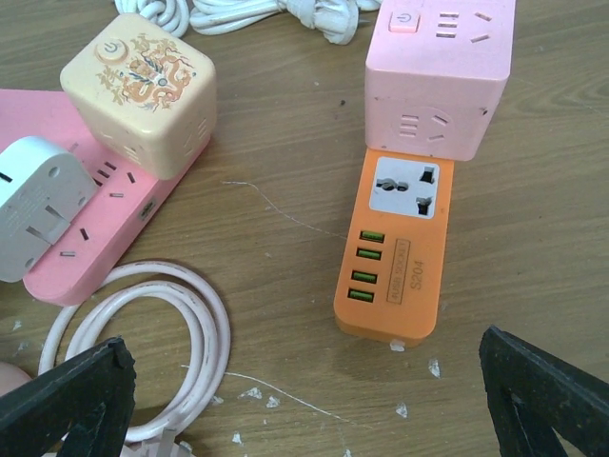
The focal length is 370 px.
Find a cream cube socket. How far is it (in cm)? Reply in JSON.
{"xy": [140, 86], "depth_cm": 17.7}
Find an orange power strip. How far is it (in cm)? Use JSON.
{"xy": [390, 278], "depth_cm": 18.2}
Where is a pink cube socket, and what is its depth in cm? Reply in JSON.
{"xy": [439, 61], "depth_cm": 15.6}
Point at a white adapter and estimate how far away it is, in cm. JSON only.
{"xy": [48, 186], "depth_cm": 17.2}
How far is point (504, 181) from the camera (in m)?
0.227
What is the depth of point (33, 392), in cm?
6.6
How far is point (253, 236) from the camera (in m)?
0.236
